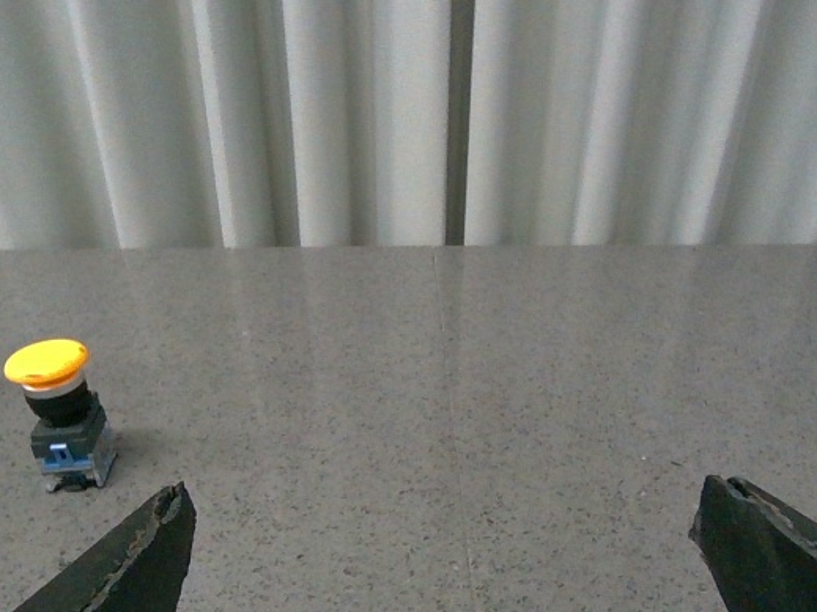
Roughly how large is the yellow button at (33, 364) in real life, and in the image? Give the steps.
Real span ≈ 3.6 cm
Edge pixels: (5, 364), (82, 364)
Apparent span = 82 - 5 = 77 px
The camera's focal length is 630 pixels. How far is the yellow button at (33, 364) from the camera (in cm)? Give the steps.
Depth = focal length · real span / apparent span = 630 · 3.6 / 77 = 29.5 cm
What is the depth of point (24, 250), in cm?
66.5
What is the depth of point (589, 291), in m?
0.55
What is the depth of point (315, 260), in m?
0.62
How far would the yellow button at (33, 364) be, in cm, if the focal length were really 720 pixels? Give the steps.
Depth = focal length · real span / apparent span = 720 · 3.6 / 77 = 33.7 cm
